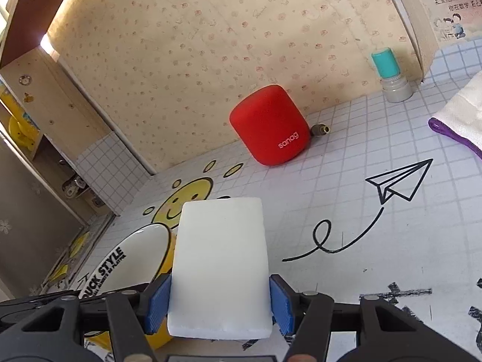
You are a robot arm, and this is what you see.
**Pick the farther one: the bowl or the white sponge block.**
The bowl

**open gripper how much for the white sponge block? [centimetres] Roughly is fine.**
5 cm

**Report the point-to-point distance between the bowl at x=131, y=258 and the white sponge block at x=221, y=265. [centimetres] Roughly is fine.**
15 cm

